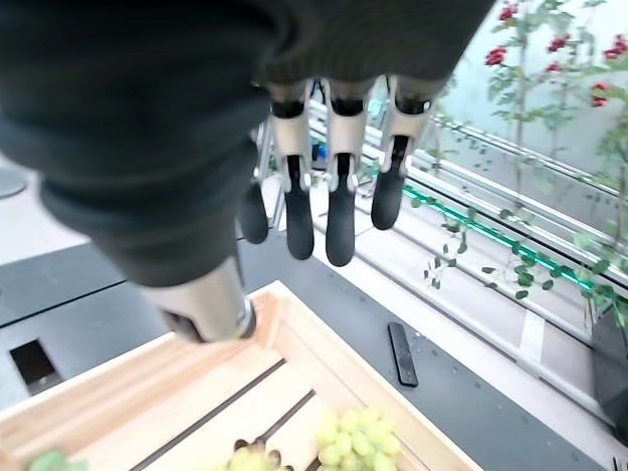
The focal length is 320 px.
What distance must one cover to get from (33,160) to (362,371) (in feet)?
1.352

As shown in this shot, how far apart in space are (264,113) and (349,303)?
2.382ft

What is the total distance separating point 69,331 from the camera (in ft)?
1.616

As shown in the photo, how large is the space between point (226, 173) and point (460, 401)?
70.1cm

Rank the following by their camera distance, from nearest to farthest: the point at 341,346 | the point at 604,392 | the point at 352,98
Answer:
the point at 352,98 < the point at 341,346 < the point at 604,392

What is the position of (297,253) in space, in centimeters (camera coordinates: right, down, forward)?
(-0.8, 1.0, 16.3)

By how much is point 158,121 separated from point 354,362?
16.16 inches

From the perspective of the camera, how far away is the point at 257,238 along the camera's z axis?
0.183 metres

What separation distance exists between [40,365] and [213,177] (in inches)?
22.35

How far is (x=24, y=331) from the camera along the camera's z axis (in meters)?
0.470

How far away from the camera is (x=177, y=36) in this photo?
0.044 metres

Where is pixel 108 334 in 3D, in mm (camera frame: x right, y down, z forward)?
(-343, 166, 506)

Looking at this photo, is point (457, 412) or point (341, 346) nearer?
point (341, 346)

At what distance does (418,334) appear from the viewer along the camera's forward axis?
0.726 meters

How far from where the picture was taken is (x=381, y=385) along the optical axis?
386mm

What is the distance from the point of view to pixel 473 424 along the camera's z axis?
570 mm

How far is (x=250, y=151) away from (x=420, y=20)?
41 millimetres

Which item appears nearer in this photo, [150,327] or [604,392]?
[150,327]

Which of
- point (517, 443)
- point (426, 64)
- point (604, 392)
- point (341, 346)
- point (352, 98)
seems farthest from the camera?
point (604, 392)

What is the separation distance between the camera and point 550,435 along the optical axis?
0.594m

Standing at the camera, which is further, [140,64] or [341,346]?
[341,346]

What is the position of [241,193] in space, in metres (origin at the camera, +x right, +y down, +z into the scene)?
(-0.016, -0.009, 0.069)

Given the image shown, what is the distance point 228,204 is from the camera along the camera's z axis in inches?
2.62
